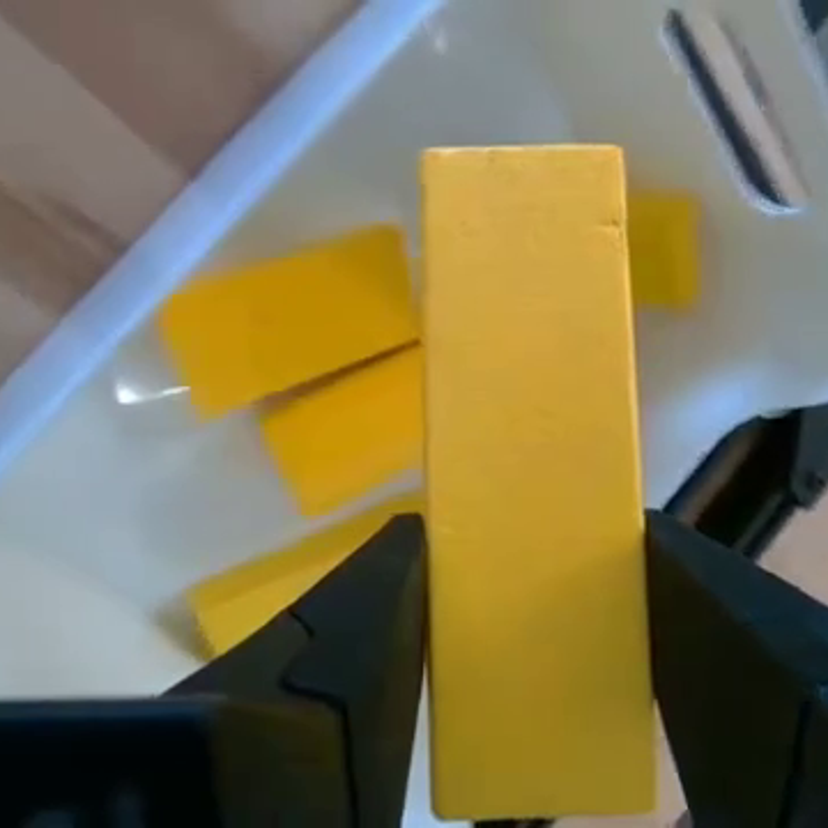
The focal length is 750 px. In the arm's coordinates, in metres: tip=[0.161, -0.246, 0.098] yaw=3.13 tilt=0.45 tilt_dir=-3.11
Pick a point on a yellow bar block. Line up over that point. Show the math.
Yellow bar block: pixel (537, 601)
Spot straight below the gripper: (533, 544)
Gap right in the picture: about -0.008 m
Gap up in the picture: about 0.001 m
Picture right, in the arm's axes = (cos(yaw), sin(yaw)) = (cos(3.13), sin(3.13)) = (-1.000, 0.012)
Picture up, in the arm's axes = (-sin(yaw), cos(yaw)) = (-0.012, -1.000)
Move = gap right * picture right + gap up * picture up = -0.008 * (-1.000, 0.012) + 0.001 * (-0.012, -1.000) = (0.008, -0.001) m
New position = tip + move = (0.161, -0.246) + (0.008, -0.001) = (0.169, -0.247) m
Length of the move = sqrt(0.008^2 + (-0.001)^2) = 0.008 m
Lined up before the move (within 0.02 m)? 0.008 < 0.02, so yes
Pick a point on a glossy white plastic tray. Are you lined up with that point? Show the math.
Glossy white plastic tray: pixel (104, 497)
Spot straight below the gripper: (533, 544)
Gap right in the picture: about -0.059 m
Gap up in the picture: about -0.031 m (measured parallel to the ground, though from here the point appears above the landing spot)
Picture right, in the arm's axes = (cos(yaw), sin(yaw)) = (cos(3.13), sin(3.13)) = (-1.000, 0.012)
Picture up, in the arm's axes = (-sin(yaw), cos(yaw)) = (-0.012, -1.000)
Move = gap right * picture right + gap up * picture up = -0.059 * (-1.000, 0.012) + (-0.031) * (-0.012, -1.000) = (0.059, 0.030) m
New position = tip + move = (0.161, -0.246) + (0.059, 0.030) = (0.220, -0.216) m
Length of the move = sqrt(0.059^2 + 0.030^2) = 0.066 m
Lined up (within 0.02 m)? 0.066 >= 0.02, so no
